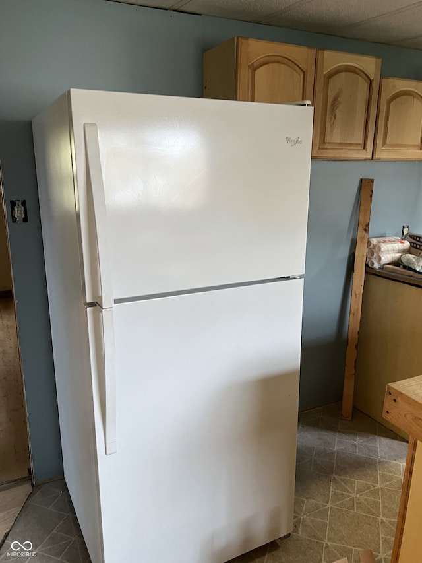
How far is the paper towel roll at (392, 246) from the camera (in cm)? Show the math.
Opposite edges: (375, 247), (410, 246)
Real size ≈ 21.4 cm
Apparent size = √((410 − 375)² + (247 − 246)²) = 35 px
Focal length ≈ 430 px
Depth = focal length × real size / apparent size = 430 × 21.4 / 35 = 262.9 cm
